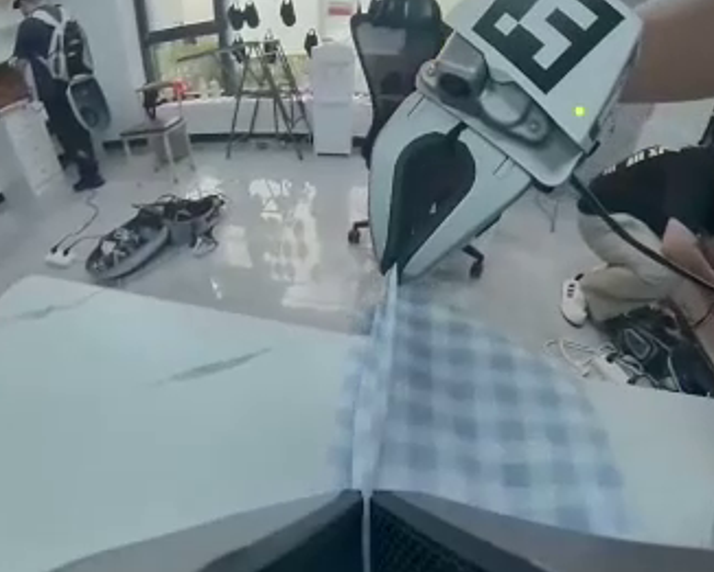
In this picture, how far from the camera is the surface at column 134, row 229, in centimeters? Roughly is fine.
152
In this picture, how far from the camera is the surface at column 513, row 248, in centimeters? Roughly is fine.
171
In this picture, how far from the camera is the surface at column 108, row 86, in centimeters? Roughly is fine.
263
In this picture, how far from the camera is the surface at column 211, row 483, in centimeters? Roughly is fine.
13
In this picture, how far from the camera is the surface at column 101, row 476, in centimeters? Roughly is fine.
12
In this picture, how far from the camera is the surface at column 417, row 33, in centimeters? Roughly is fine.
120
